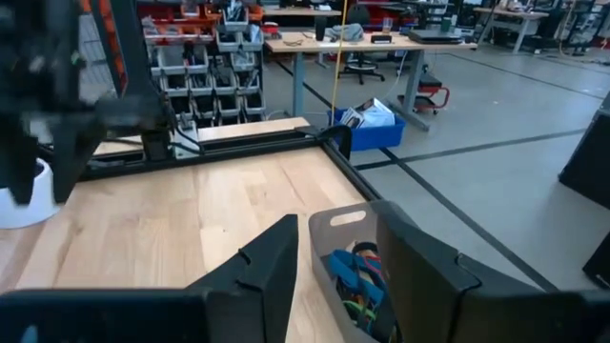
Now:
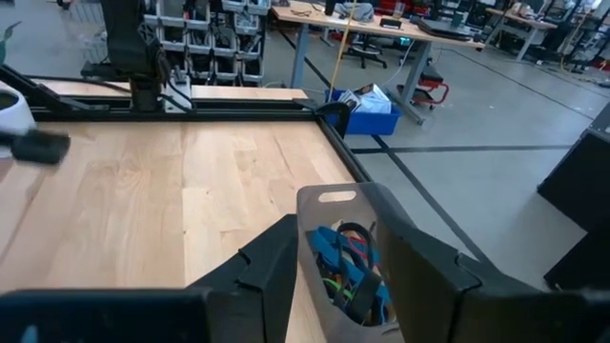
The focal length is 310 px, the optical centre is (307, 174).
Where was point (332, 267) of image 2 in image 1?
[351, 288]
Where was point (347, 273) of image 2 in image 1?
[367, 293]
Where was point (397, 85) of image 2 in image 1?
[398, 95]
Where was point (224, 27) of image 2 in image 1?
[222, 66]
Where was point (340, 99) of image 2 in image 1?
[343, 118]
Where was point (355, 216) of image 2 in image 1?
[367, 235]
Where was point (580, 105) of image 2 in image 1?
[588, 86]
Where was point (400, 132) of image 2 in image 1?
[408, 142]
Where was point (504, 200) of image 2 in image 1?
[525, 194]
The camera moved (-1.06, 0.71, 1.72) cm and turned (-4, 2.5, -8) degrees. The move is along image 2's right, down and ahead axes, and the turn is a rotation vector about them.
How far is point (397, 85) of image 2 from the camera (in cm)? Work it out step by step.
Match in image 1: (398, 95)
Lens distortion: small
With the camera's turn undone = (398, 95) rotated by (4, -2.5, 8) degrees = (397, 85)
Shift in x = 397 − 397 = 0 px, too small to triangulate
Depth by eye ≈ 347.5 cm
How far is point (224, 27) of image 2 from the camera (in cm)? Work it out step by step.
Match in image 1: (222, 66)
Lens distortion: small
With the camera's turn undone = (222, 66) rotated by (4, -2.5, 8) degrees = (223, 27)
Shift in x = 223 − 224 = -1 px, too small to triangulate
Depth by eye ≈ 215.4 cm
